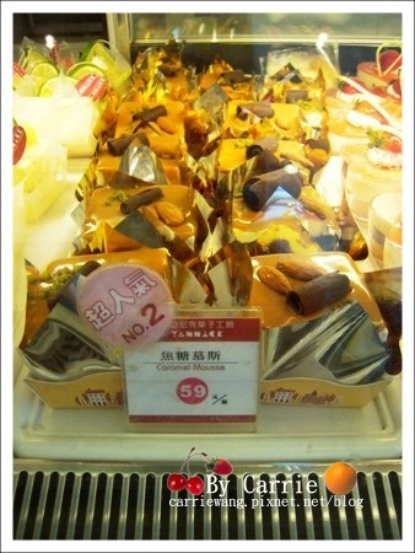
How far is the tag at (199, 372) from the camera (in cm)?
26.2
